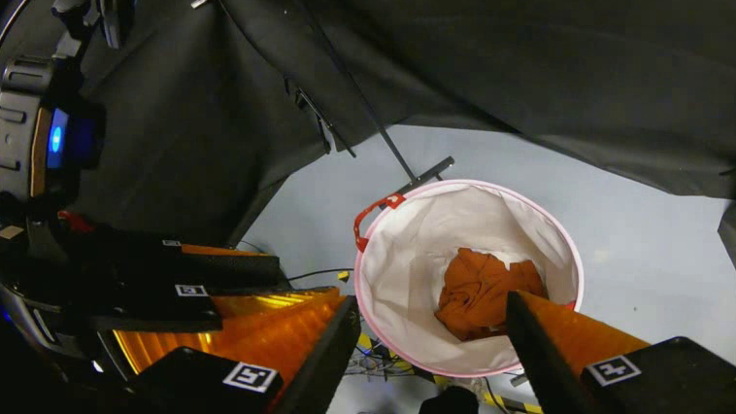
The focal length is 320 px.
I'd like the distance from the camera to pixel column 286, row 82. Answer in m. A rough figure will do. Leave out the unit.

1.06

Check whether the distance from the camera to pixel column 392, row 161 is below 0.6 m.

no

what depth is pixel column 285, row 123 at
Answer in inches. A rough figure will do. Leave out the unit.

47

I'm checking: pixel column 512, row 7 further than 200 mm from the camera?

yes

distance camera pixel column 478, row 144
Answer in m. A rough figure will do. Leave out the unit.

0.95

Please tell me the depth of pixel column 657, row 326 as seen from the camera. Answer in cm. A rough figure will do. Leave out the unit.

48

